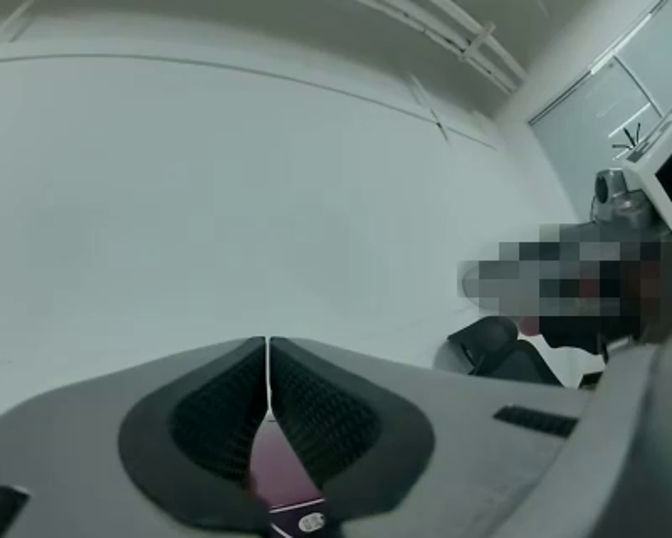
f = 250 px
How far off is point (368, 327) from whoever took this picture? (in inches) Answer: Around 31.3 in.
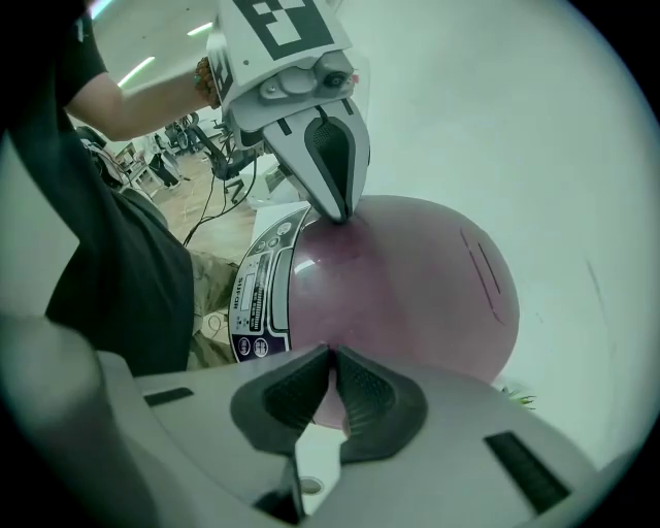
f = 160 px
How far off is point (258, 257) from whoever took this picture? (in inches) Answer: Around 6.7 in.
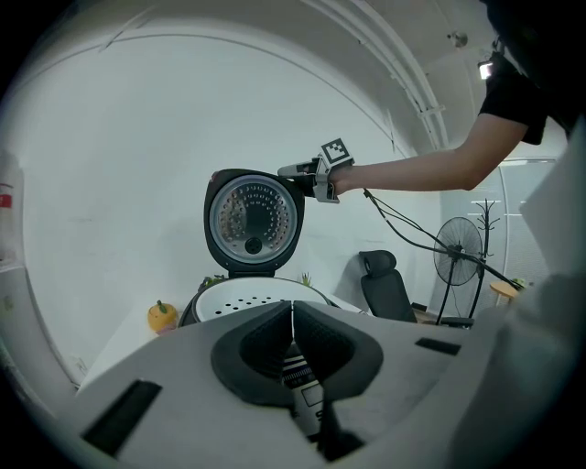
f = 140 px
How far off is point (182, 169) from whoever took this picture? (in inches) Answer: Around 14.5 in.
